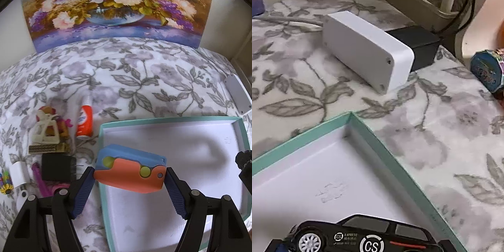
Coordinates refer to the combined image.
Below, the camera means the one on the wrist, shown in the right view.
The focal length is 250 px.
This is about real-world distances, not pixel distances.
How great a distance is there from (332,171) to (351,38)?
0.460 feet

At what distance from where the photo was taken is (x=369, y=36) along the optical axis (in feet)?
0.77

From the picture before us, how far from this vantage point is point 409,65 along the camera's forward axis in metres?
0.24

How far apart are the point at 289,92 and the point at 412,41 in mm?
141

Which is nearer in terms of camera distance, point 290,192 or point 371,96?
point 290,192

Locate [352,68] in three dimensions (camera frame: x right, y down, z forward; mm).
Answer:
(-28, -65, 271)

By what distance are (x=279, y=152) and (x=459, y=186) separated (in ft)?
0.50

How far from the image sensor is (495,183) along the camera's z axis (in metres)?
0.21

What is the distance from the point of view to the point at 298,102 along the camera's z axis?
23.9 cm

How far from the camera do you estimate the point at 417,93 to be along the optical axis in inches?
10.41

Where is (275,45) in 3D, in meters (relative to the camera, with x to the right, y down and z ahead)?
(-0.128, -0.111, 0.292)

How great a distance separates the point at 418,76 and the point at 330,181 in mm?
160

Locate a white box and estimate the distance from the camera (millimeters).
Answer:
(368, 51), 240 millimeters

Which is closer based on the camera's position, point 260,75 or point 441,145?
point 441,145

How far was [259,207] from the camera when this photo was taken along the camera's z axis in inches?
6.70

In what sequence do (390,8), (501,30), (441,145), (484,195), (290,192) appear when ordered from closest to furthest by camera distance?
(290,192) → (484,195) → (441,145) → (501,30) → (390,8)

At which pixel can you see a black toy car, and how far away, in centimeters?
[366, 251], 8.9 centimeters

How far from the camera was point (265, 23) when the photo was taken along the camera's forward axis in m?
0.33

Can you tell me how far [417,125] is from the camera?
0.24m
